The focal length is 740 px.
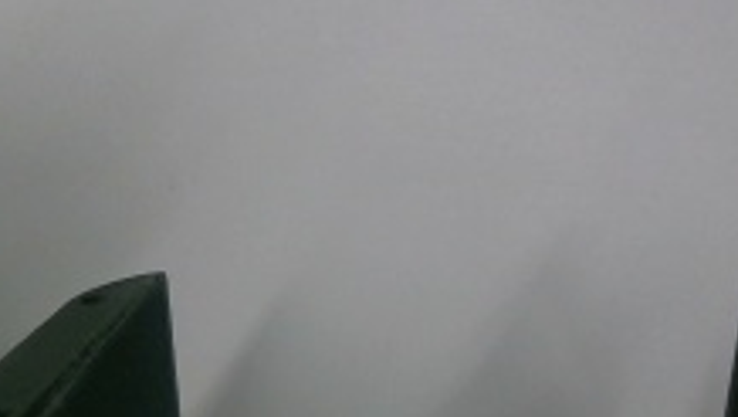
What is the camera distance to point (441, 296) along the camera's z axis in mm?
130

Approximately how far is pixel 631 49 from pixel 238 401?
0.347ft

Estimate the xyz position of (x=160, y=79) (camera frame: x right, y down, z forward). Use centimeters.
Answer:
(-4.0, -2.4, 14.4)

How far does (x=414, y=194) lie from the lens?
0.138 metres

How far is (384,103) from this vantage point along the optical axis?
0.145 m

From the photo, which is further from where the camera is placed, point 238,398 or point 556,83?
point 556,83

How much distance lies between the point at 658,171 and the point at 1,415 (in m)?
0.122

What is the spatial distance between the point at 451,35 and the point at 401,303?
0.191ft

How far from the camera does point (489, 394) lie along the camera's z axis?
0.123 m

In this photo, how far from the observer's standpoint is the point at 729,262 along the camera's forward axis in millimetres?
136

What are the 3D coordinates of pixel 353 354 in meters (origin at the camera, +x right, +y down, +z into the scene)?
(-0.003, 0.025, 0.124)

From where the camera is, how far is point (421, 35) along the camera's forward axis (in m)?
0.152

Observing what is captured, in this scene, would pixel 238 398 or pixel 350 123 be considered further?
pixel 350 123

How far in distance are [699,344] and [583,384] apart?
23mm

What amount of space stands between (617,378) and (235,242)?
7.1 centimetres

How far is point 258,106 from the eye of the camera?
143 mm

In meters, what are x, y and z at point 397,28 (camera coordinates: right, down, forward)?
(0.006, -0.036, 0.153)

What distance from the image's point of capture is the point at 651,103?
15.0cm

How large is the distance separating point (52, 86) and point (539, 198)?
0.094 metres

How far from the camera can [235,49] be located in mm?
148

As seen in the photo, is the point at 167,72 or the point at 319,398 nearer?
the point at 319,398
